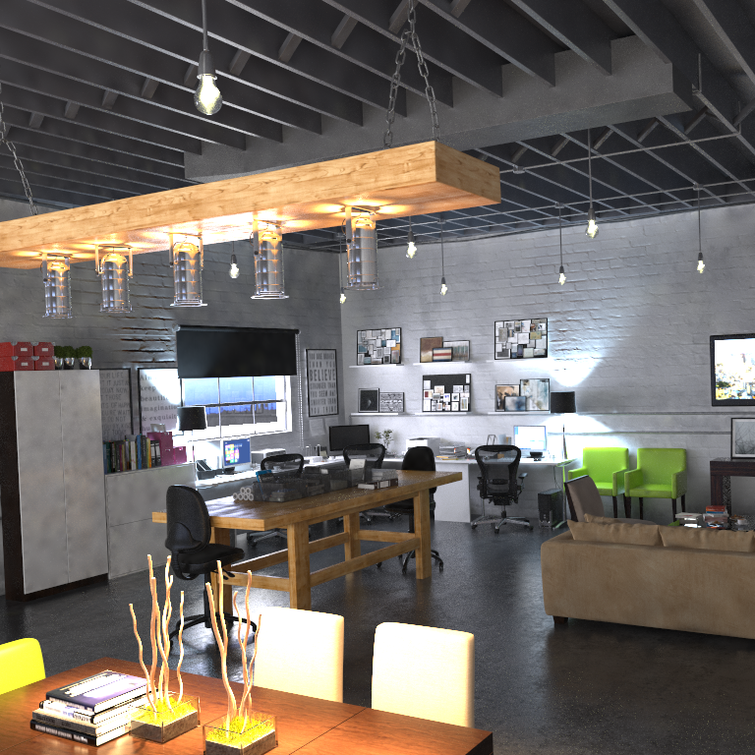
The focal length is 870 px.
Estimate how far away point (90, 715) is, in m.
2.898
